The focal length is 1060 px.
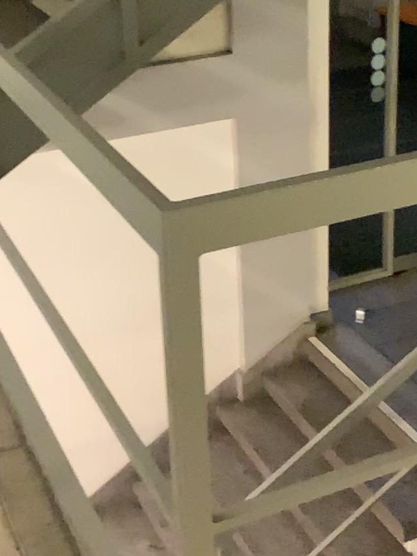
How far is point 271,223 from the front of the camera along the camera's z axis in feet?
5.07

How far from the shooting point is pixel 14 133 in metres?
3.64

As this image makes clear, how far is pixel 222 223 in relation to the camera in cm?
155

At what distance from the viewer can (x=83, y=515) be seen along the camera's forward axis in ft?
7.42

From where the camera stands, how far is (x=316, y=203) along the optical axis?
5.23ft

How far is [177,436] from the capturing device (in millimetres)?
1676

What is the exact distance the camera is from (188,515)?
1748 millimetres

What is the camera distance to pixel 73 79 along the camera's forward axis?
140 inches

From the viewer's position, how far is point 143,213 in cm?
161
